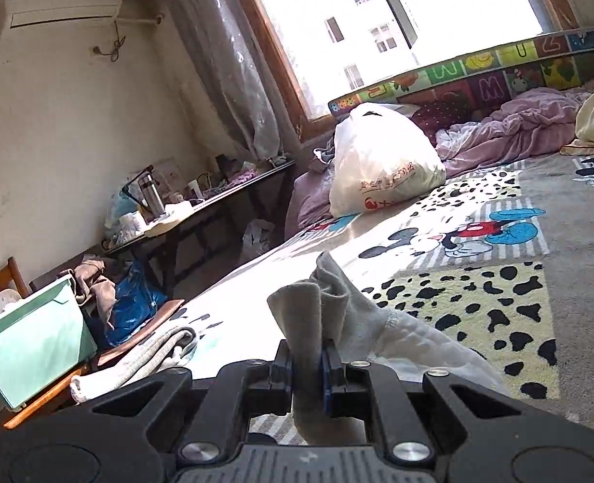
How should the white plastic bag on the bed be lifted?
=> It should be grasped securely near its top and lifted gently so that the thin plastic does not tear.
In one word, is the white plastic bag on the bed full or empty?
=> Full
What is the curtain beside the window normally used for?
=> It is normally used to block sunlight and provide privacy.
The cluttered side table at pixel (195, 212) is how far from the camera? I need it in millimetres. Tell me briefly.
=> Estimated at 1353 mm.
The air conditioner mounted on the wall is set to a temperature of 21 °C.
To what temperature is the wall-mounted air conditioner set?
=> The wall-mounted air conditioner is set to 21 °C.
What's the depth of the point at pixel (26, 347) in this frame? I need it in millimetres. Answer in a sentence.
=> That's 874 mm.
